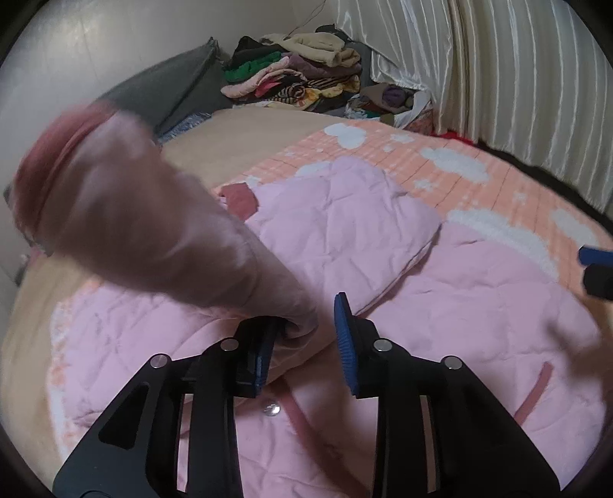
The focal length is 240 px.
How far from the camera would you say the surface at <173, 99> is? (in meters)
1.266
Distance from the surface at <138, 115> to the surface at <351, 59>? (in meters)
1.552
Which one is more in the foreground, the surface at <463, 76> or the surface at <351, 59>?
surface at <463, 76>
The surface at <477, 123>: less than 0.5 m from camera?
nope
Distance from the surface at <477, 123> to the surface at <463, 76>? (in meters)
0.311
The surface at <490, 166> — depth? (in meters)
0.317
